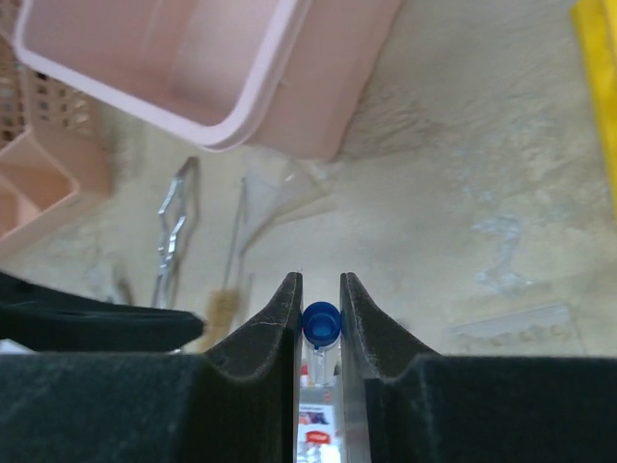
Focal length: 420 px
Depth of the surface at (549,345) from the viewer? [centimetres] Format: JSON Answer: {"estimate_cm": 26.7}
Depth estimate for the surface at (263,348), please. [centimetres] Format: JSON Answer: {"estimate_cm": 8.1}
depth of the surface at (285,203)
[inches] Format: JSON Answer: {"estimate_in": 15.2}
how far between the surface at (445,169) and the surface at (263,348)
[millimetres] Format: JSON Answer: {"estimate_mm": 268}
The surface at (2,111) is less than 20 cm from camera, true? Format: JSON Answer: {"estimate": false}
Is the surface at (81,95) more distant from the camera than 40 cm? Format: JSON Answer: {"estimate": true}
